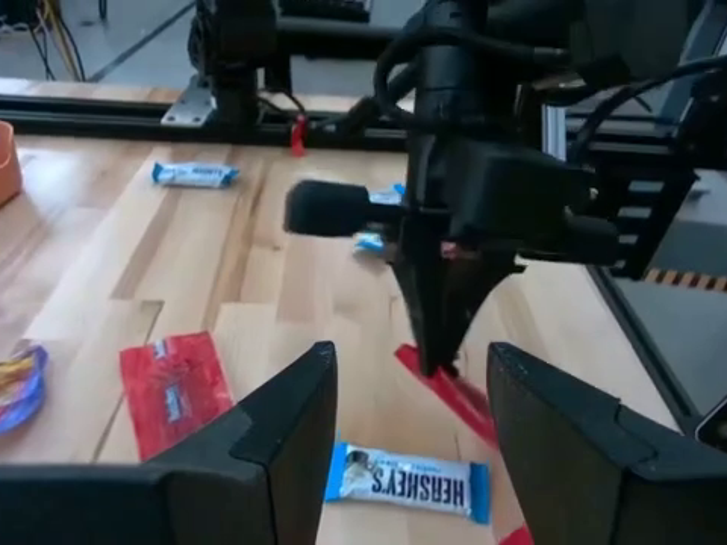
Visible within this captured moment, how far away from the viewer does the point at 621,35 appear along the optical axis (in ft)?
0.637

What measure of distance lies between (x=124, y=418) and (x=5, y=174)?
0.304m

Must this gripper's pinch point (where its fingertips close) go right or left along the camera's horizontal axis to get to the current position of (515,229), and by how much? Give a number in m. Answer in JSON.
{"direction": "right", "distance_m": 0.055}

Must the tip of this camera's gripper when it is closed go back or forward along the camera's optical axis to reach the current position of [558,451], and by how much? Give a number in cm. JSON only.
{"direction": "back", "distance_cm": 3.6}

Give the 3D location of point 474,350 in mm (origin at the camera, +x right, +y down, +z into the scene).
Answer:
(82, 58, 362)

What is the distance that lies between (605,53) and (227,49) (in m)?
0.427

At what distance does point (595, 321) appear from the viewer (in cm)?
39.4

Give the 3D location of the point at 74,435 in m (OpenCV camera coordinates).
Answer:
(-0.171, 0.096, 0.289)

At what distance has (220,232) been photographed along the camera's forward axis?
1.502ft

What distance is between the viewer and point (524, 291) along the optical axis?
1.371ft

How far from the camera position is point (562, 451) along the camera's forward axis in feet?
0.236

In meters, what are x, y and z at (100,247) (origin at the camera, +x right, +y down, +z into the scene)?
(-0.229, -0.022, 0.428)

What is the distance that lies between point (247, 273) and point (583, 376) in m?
0.274

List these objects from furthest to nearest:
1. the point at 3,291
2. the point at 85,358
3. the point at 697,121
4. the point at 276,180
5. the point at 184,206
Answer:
the point at 697,121
the point at 276,180
the point at 184,206
the point at 3,291
the point at 85,358

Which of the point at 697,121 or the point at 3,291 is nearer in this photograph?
the point at 3,291

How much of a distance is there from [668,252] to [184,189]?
6.819 feet

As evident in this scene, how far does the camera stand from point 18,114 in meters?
0.585

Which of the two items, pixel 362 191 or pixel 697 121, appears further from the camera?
pixel 697 121

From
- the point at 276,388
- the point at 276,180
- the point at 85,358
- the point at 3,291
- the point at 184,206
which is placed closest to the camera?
the point at 276,388

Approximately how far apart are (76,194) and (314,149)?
0.863ft

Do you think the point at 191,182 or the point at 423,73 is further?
the point at 191,182

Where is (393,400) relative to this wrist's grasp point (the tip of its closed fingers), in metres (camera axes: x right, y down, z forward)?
(0.008, 0.064, 0.214)

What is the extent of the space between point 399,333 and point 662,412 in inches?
7.39

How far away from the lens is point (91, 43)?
3525 millimetres

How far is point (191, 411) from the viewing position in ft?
0.984

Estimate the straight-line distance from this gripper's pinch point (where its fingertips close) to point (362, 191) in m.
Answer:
0.154

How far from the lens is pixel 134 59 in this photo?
3.371m
